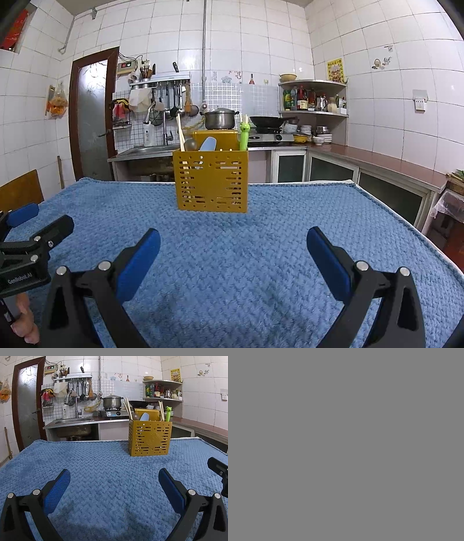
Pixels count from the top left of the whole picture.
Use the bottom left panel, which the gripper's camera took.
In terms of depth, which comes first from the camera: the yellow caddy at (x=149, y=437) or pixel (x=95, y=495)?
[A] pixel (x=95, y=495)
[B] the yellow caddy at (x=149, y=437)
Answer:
[A] pixel (x=95, y=495)
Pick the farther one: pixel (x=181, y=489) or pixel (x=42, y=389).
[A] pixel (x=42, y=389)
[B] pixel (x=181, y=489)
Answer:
[A] pixel (x=42, y=389)
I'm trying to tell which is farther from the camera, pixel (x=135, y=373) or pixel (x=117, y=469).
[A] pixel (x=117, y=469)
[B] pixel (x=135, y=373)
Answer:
[B] pixel (x=135, y=373)
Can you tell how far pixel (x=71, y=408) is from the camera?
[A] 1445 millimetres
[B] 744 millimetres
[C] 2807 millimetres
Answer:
[A] 1445 millimetres
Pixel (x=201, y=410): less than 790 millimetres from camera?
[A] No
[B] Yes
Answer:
[A] No
